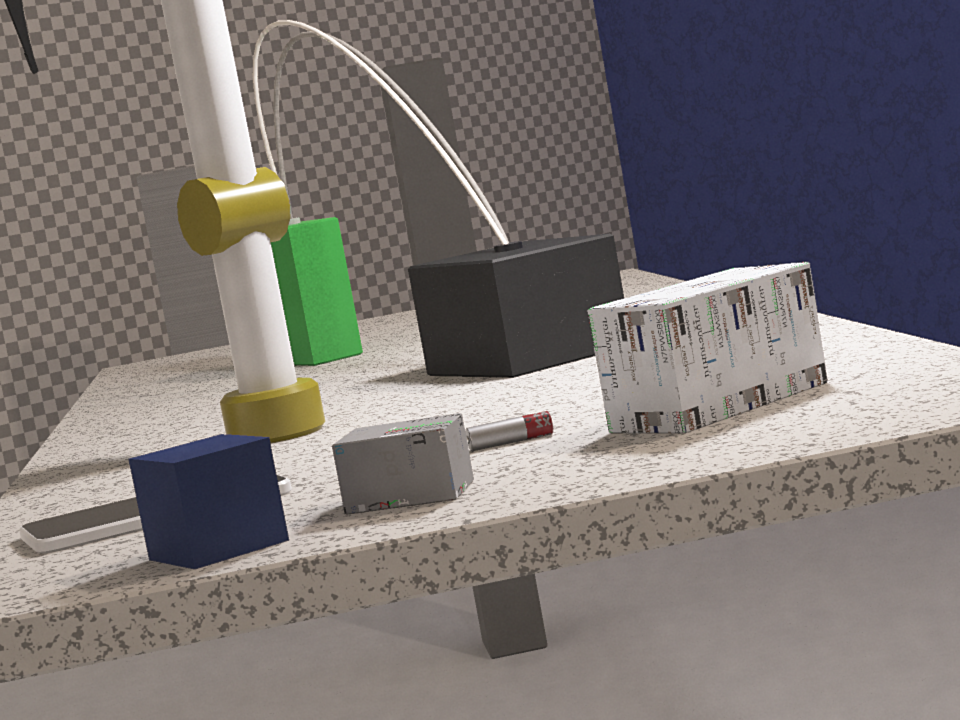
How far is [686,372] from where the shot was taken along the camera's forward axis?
40.23 inches

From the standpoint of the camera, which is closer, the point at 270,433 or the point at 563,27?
the point at 270,433

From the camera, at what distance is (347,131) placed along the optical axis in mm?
5158

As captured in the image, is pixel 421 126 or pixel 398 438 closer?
pixel 398 438

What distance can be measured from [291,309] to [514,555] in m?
0.86

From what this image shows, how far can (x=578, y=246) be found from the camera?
1407 mm

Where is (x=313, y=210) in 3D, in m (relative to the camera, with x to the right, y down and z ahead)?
(-0.455, -0.409, 5.093)

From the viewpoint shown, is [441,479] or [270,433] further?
[270,433]

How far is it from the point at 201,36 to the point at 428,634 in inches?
93.40

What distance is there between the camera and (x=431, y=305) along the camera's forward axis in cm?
145.0

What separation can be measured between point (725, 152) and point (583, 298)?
4.03 metres

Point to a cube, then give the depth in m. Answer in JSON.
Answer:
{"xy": [209, 500], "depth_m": 0.898}

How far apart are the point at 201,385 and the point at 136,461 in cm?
79.7

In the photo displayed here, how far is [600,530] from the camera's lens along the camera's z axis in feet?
2.92

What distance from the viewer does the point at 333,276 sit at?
5.625 ft

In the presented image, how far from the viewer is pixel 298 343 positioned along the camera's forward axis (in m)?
1.72

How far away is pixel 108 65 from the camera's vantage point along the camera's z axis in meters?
4.75

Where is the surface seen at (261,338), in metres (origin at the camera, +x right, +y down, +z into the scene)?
(-0.149, -0.015, 1.268)
